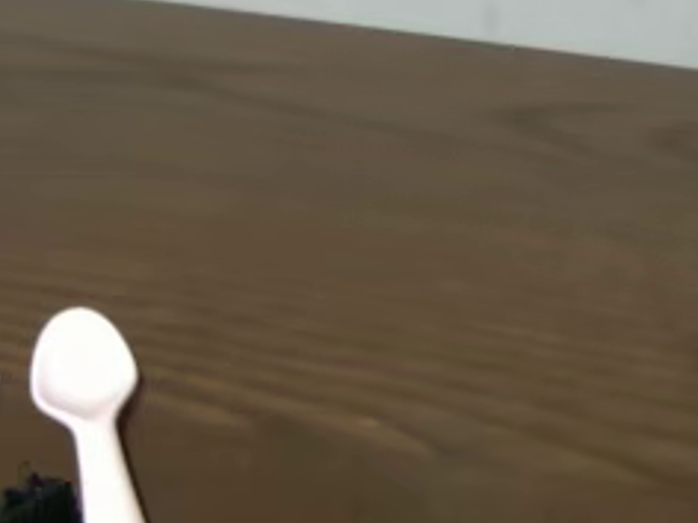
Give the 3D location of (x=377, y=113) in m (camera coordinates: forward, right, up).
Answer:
(0.520, 0.017, 0.080)

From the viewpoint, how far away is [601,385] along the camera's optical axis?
350 millimetres

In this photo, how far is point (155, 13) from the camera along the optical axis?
2.053 ft

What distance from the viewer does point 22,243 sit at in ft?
1.39

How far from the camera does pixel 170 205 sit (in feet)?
1.46

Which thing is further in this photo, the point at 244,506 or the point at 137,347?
the point at 137,347

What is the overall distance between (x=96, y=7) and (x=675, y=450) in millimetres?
463

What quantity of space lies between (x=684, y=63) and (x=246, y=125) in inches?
11.12

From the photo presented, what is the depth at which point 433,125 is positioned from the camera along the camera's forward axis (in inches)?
20.13

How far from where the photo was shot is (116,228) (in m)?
0.43

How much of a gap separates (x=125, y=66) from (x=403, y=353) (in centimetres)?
28.2

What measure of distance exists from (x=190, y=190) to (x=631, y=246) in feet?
0.66

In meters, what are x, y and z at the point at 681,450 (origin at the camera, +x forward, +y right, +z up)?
(0.324, 0.115, -0.066)

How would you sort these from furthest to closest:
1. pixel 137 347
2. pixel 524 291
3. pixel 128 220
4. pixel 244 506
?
pixel 128 220 > pixel 524 291 > pixel 137 347 > pixel 244 506

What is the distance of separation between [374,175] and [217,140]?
8.3cm

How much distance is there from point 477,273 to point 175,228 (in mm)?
131

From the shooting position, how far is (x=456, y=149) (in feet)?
1.61

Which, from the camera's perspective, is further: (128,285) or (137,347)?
(128,285)

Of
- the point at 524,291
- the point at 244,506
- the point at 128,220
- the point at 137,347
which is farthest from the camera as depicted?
the point at 128,220

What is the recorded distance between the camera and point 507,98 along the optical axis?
0.54 meters

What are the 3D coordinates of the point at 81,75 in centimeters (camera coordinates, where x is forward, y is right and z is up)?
(55.2, -14.3, 10.3)

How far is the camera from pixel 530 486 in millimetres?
314

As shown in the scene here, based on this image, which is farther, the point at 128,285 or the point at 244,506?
the point at 128,285
